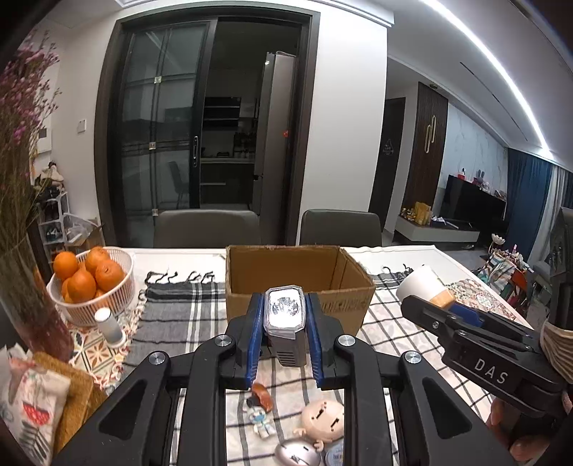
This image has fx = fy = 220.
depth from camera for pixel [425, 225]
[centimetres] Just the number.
243.6
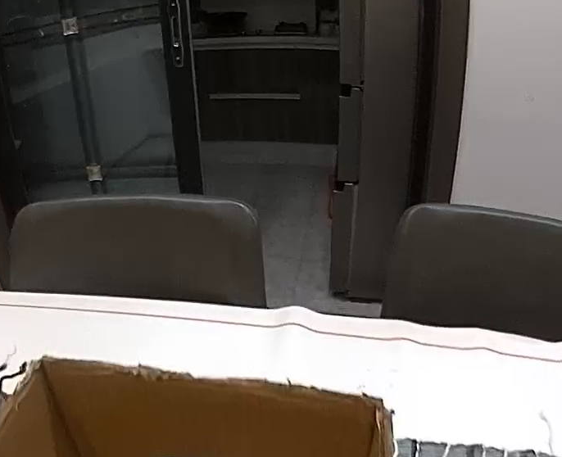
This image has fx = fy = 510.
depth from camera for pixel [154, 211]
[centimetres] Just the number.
63.3
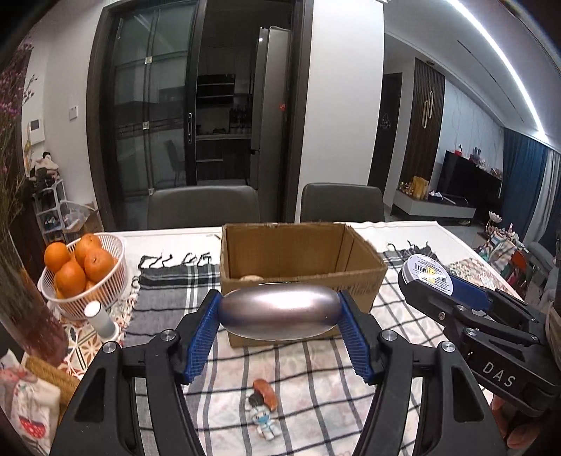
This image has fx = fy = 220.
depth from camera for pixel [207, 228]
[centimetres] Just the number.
64.4
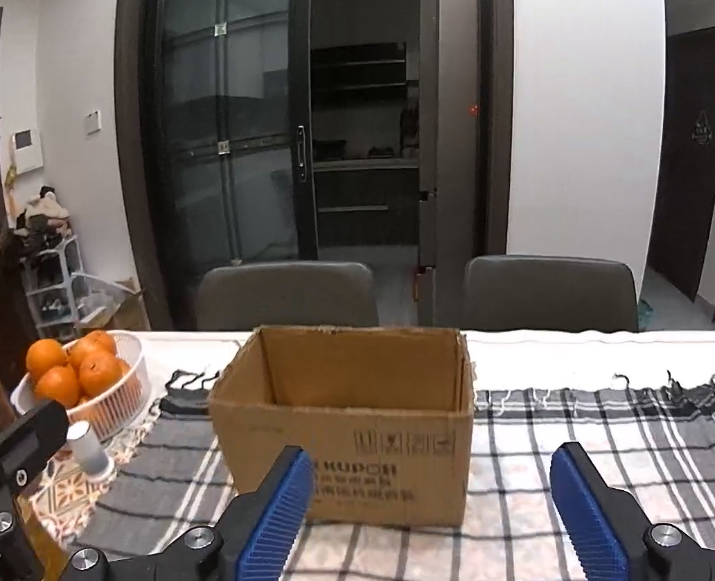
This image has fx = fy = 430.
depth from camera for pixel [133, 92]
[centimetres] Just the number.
150.1
